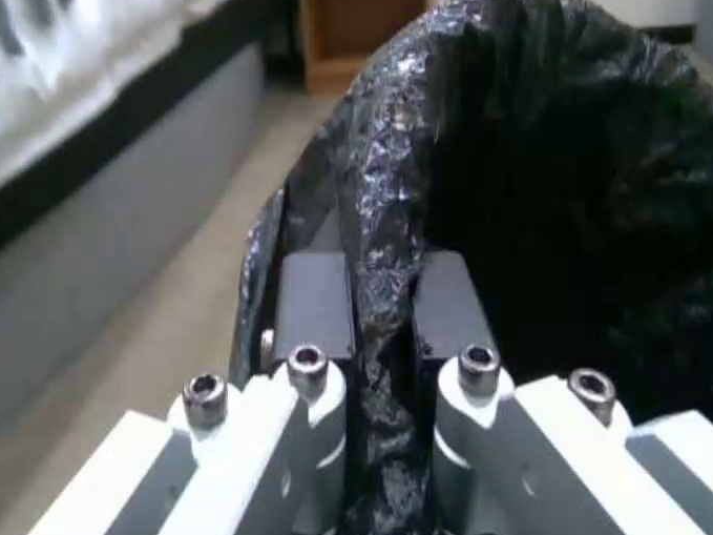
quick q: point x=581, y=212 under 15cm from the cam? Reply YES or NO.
NO.
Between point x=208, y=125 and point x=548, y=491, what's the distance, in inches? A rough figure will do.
44in.
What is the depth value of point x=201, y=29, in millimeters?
1047mm.
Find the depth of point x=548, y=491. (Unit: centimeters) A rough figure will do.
7cm.
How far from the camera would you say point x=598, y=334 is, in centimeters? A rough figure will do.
22cm.
